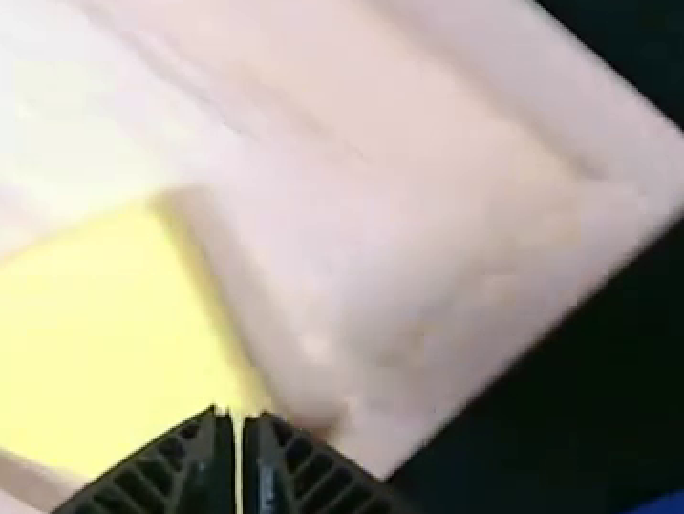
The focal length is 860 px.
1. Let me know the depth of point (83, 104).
12.9 cm
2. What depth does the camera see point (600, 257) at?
13.2 cm
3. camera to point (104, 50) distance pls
12.6 cm
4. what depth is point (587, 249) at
13.2 cm
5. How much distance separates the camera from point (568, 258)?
13.2 cm
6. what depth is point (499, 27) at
11.8 cm
